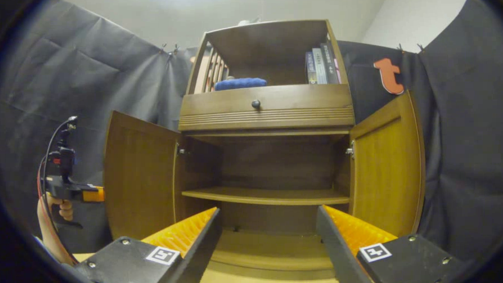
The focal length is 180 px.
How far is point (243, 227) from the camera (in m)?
0.757
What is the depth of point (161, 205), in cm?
41.4
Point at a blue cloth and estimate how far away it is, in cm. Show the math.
Location: (247, 82)
Endpoints: (214, 85), (265, 80)
Apparent size = √((265 − 214)² + (85 − 80)²) = 51 px
Actual size ≈ 17.7 cm
Depth = focal length × actual size / apparent size = 180 × 17.7 / 51 = 62.5 cm
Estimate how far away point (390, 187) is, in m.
0.238
